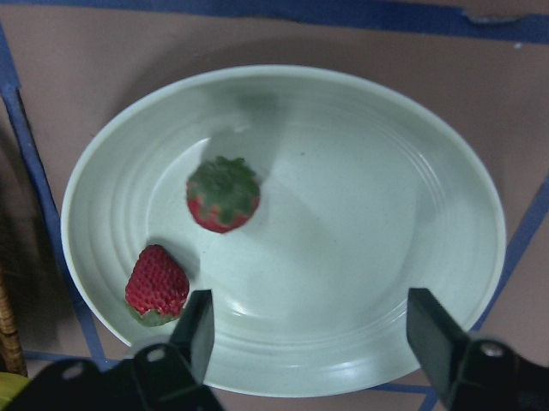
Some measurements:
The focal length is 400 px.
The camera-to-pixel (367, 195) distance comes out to 7in.
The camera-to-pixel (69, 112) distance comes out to 7in.
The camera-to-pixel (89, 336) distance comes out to 10in.
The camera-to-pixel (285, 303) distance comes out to 9in.
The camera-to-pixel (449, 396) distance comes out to 3in.
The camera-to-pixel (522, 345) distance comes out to 10in.
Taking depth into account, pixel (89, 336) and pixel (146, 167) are 6in apart.
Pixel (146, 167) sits 7in from the camera.
